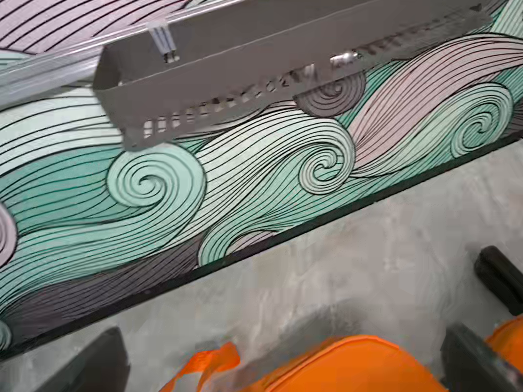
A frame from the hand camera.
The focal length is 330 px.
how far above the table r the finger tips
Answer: About 39.6 cm
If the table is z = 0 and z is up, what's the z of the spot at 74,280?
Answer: About 6.4 cm
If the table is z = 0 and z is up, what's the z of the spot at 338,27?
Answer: About 38.0 cm
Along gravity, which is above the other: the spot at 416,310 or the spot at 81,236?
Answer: The spot at 81,236
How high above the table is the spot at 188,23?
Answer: About 38.8 cm
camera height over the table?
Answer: About 49.3 cm
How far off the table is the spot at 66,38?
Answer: About 40.1 cm
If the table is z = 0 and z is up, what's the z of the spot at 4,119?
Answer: About 34.0 cm
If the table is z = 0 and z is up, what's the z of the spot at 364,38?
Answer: About 36.3 cm
